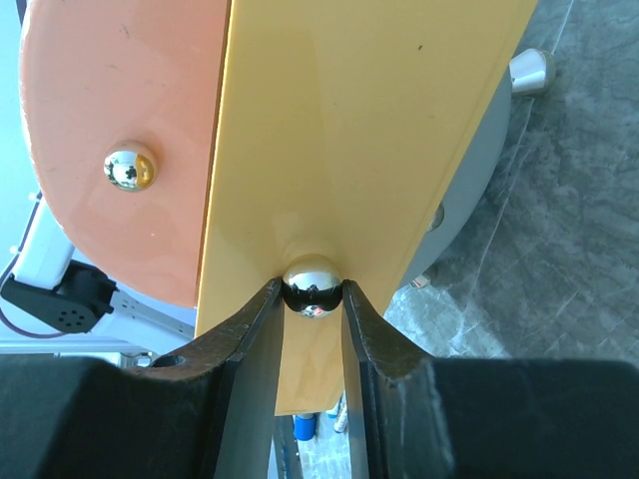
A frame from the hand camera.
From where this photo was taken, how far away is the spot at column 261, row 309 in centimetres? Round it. 11 cm
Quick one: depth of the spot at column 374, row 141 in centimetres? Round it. 12 cm
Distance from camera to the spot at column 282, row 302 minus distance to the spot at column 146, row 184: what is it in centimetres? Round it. -5 cm
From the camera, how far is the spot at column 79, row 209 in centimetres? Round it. 19 cm
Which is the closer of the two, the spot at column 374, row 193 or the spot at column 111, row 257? The spot at column 374, row 193
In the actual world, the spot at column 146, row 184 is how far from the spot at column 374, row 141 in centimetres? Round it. 12 cm
